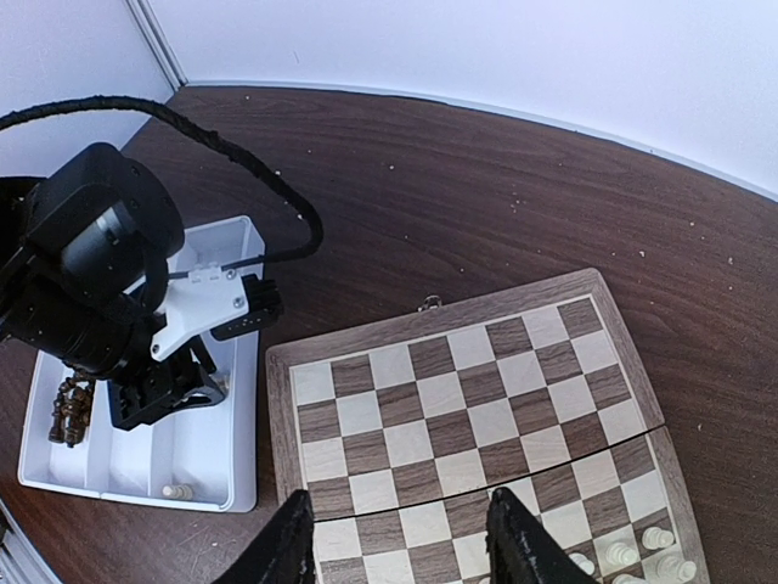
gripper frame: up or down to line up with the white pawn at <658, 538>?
To aim directly at the white pawn at <658, 538>, the end effector must shift, in its own frame, down.

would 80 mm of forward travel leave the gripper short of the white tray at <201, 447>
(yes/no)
yes

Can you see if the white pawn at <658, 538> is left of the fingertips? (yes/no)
no

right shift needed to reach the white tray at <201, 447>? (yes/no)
no

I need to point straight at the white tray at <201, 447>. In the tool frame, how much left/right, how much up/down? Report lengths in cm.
Go 16.9 cm to the left and 16.2 cm down.

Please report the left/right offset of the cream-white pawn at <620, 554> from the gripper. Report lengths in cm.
Something like 15.1 cm to the right.

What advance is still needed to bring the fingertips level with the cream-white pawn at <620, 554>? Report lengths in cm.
Around 5.9 cm to go.

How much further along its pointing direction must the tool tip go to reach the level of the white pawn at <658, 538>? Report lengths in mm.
Around 59 mm to go.

